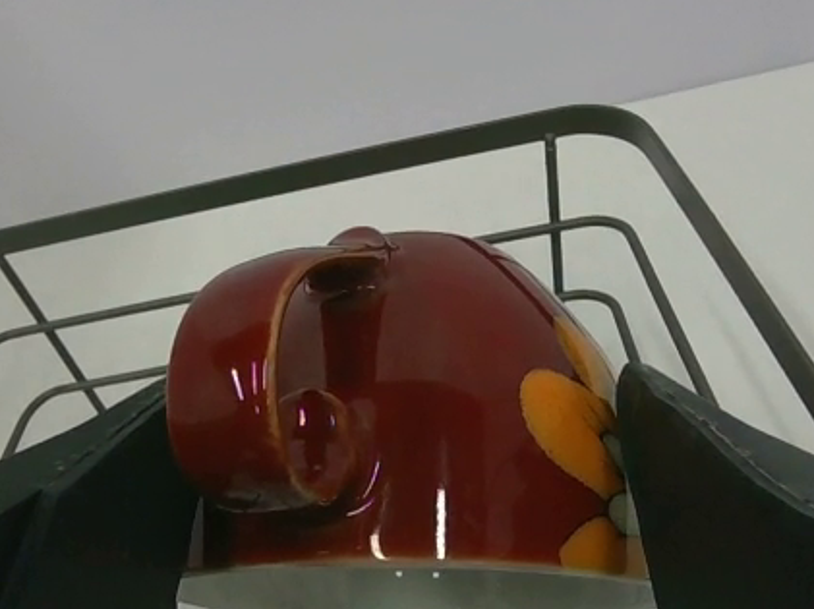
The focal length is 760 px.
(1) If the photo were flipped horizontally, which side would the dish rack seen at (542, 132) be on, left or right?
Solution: left
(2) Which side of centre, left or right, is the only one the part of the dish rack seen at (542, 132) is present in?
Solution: right
